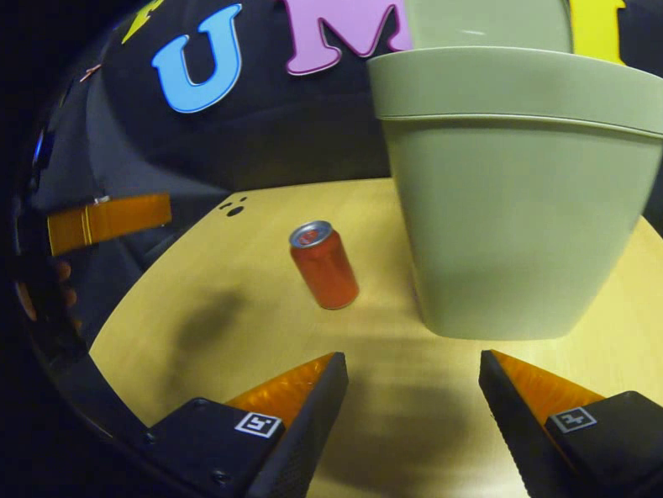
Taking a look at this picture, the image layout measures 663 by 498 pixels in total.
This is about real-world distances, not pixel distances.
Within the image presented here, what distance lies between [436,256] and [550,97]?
0.14 metres

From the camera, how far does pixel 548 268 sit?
142mm

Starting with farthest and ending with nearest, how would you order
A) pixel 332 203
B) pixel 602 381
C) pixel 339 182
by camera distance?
pixel 339 182, pixel 332 203, pixel 602 381

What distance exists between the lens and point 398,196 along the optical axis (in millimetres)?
178

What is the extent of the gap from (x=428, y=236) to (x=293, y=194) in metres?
0.59

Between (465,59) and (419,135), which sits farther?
(419,135)

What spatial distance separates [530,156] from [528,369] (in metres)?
0.12

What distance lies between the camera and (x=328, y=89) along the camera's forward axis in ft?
1.48

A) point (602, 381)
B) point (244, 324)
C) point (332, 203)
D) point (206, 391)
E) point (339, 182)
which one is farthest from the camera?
point (339, 182)

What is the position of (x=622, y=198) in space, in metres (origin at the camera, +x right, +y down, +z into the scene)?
(0.162, -0.034, 0.085)

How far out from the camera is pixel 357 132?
0.53m

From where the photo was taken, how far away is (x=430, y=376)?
221mm

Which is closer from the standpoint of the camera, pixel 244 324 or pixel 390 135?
pixel 390 135

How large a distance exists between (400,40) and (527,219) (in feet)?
1.41

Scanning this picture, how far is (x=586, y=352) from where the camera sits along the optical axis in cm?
15.5

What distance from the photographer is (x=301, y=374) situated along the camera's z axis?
12.5 centimetres

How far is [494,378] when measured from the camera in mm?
100

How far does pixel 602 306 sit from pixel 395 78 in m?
0.33

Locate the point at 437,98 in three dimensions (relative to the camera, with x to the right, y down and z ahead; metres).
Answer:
(0.046, -0.084, 0.106)

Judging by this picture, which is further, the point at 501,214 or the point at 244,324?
the point at 244,324

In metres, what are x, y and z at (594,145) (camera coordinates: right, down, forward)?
(0.127, -0.062, 0.078)

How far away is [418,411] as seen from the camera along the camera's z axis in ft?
0.64

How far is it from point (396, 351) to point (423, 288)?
0.308 feet
